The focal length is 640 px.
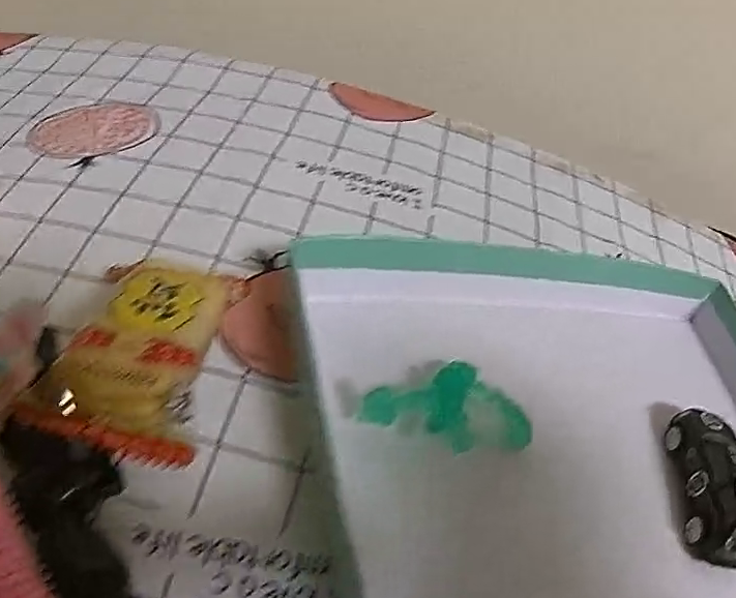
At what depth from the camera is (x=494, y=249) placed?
0.875 feet

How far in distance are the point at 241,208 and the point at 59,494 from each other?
172 mm

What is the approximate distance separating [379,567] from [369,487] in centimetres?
2.8

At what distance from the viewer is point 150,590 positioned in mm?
163

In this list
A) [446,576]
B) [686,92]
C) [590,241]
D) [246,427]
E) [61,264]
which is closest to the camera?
[446,576]

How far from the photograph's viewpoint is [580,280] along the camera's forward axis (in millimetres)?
289

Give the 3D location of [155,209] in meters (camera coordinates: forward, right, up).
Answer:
(0.283, -0.096, 0.045)

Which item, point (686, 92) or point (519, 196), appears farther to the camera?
point (686, 92)

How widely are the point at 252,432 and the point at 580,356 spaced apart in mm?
149

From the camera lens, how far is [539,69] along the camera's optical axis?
425mm

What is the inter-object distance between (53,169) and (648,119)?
392 mm

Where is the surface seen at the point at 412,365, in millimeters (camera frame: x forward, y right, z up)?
(243, 17, -26)

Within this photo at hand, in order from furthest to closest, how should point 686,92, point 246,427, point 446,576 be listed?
point 686,92, point 246,427, point 446,576

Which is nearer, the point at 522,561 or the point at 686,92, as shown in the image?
the point at 522,561

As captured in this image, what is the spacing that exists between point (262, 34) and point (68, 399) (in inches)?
13.63

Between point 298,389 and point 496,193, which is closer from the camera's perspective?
point 298,389

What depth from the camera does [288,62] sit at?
438 millimetres

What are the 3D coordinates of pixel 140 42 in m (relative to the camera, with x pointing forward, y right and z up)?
(0.418, -0.160, 0.195)

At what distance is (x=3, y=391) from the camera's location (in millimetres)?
125

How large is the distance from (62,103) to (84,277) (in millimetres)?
160

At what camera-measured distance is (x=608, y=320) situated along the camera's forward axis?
298 millimetres

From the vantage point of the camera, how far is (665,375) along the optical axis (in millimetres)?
283

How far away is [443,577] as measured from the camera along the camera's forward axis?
0.18m
